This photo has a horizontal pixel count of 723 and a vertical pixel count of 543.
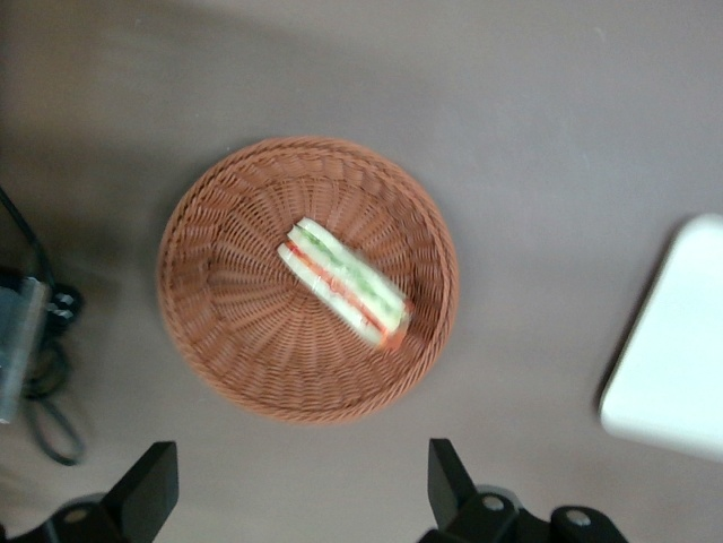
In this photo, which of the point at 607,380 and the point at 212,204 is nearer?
the point at 212,204

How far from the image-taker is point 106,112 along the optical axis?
16.80 inches

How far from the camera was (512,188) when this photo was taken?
1.521ft

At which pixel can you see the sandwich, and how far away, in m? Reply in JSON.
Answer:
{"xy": [345, 282], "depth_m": 0.395}

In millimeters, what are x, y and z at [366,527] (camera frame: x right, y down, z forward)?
(3, 331, 575)

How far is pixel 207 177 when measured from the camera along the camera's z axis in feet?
1.29

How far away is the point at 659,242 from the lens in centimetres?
48.6

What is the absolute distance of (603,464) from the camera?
1.850 feet

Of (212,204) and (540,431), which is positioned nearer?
(212,204)

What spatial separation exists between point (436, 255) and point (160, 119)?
0.992ft

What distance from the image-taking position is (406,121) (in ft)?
1.45

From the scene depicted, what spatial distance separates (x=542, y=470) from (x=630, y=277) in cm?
26.7

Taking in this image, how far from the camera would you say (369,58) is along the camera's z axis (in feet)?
1.39

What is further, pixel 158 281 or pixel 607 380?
pixel 607 380

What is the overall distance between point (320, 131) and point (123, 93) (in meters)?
0.19

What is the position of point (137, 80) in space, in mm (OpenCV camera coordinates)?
(-220, -189, 420)

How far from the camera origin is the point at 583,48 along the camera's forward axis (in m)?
0.43

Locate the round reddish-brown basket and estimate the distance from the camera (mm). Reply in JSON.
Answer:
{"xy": [225, 341], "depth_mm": 476}

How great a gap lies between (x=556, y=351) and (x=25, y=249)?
1.963 feet
